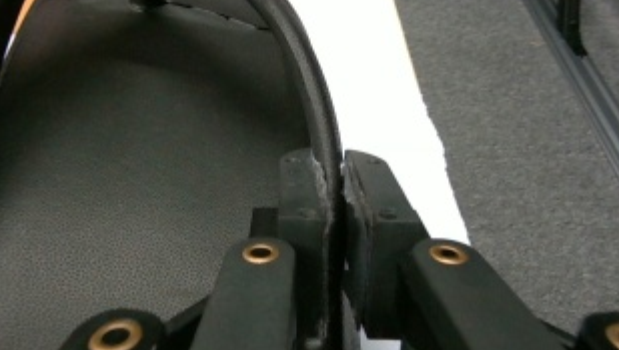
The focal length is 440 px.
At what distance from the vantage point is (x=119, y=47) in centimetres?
17.4

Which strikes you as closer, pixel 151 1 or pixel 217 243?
pixel 217 243

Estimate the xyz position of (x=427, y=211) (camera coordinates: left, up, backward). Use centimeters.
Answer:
(-4.1, -1.2, -15.4)

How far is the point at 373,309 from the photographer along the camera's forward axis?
0.080m

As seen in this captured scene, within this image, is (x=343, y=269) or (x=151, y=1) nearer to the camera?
(x=343, y=269)

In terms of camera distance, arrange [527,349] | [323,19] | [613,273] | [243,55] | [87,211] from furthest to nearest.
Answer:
1. [613,273]
2. [323,19]
3. [243,55]
4. [87,211]
5. [527,349]

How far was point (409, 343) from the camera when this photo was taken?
7.6 centimetres

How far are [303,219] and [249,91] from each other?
9.8 centimetres

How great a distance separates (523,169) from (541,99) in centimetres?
22.5

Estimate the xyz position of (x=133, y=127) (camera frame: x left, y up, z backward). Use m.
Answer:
(0.066, 0.018, -0.160)

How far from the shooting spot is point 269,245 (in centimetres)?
7.4

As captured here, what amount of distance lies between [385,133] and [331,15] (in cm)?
8.4

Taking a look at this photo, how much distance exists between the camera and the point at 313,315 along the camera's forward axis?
0.079 metres

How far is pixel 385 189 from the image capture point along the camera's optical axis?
0.288 feet

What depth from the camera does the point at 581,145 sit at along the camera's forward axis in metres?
0.973

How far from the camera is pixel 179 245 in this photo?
5.21 inches

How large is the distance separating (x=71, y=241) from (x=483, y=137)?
0.980m

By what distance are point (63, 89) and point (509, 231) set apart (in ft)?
2.819

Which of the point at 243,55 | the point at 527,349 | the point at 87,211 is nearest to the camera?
the point at 527,349

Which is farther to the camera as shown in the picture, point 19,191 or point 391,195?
point 19,191

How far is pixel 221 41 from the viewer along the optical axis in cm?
17.4

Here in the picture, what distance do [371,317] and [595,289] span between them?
891 millimetres

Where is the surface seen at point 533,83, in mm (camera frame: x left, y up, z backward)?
(-551, 228, -1082)
